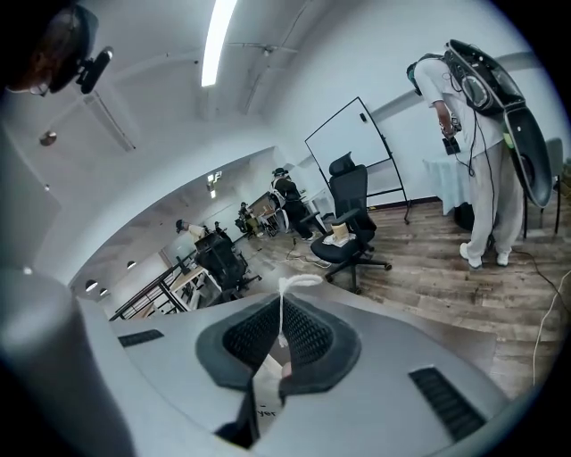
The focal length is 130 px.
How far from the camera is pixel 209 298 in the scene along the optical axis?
8.062 feet

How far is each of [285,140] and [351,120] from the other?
5.220ft

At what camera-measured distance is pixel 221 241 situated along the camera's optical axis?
164.7cm

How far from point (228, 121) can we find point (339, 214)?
2.879 metres

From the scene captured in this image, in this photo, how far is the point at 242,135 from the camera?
8.004 ft

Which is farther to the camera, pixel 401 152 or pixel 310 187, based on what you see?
pixel 310 187

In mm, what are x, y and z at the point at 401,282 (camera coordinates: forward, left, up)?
(855, -966, -468)

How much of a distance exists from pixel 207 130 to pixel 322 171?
239.2 centimetres

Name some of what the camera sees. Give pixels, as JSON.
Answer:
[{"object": "bag", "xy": [265, 395]}]

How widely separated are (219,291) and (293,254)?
1.808 meters

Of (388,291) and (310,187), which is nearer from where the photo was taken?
(388,291)

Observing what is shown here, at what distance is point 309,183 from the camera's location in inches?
118.33

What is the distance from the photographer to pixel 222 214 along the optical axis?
17.510 feet

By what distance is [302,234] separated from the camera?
2.600m

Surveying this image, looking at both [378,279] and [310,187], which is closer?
[378,279]

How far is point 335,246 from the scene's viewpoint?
3.605 ft

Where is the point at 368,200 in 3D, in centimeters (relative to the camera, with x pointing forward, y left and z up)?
(219.1, -154.5, 46.6)

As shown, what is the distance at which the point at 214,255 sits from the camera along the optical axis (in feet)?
5.253
